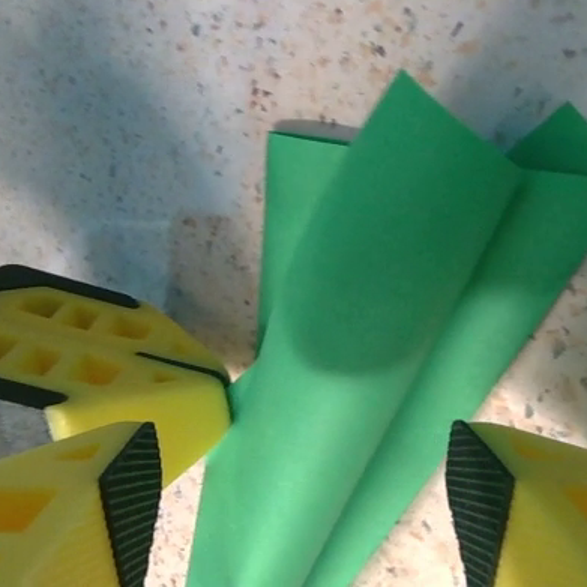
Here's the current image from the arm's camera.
wrist-cam gripper alignment to the folded paper at pixel (398, 304) (inches; count right and up as positive) = [0.6, 0.7]
